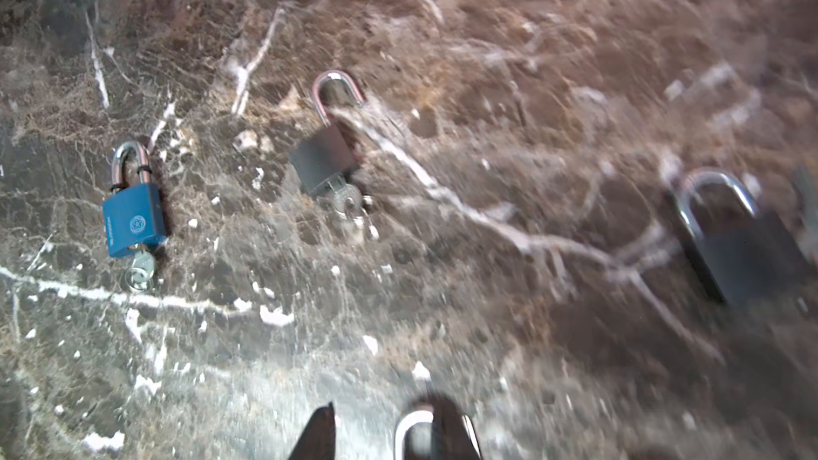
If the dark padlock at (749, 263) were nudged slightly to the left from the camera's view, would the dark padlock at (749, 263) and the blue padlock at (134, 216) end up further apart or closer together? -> Closer together
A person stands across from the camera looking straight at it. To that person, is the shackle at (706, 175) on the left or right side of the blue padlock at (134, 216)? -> Left
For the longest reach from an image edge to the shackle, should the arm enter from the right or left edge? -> Left
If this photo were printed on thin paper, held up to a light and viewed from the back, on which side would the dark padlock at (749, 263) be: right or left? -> Left
